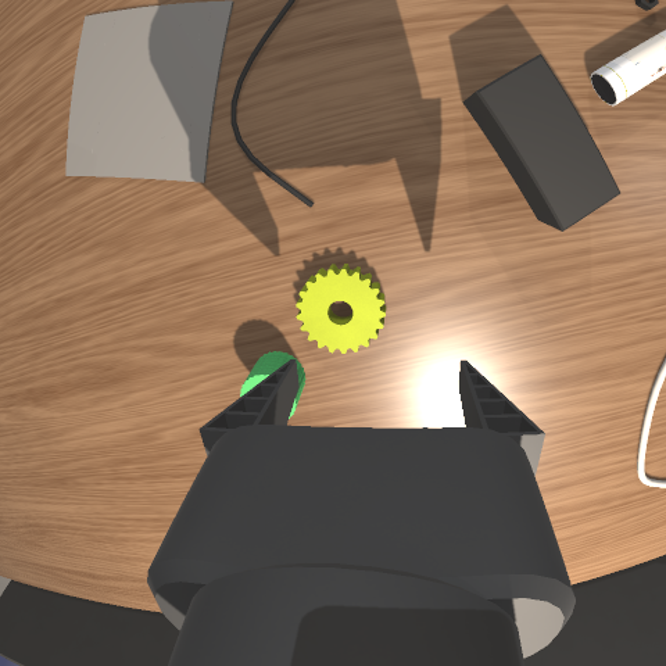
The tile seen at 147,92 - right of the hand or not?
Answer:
Nope
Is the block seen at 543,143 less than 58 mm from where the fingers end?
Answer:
Nope
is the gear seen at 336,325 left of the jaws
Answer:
Yep
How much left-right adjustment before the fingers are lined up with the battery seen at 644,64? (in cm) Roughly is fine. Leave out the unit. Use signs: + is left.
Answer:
-14
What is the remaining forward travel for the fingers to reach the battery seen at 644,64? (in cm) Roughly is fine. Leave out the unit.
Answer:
4
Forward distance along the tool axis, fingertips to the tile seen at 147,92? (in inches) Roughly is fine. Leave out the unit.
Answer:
2
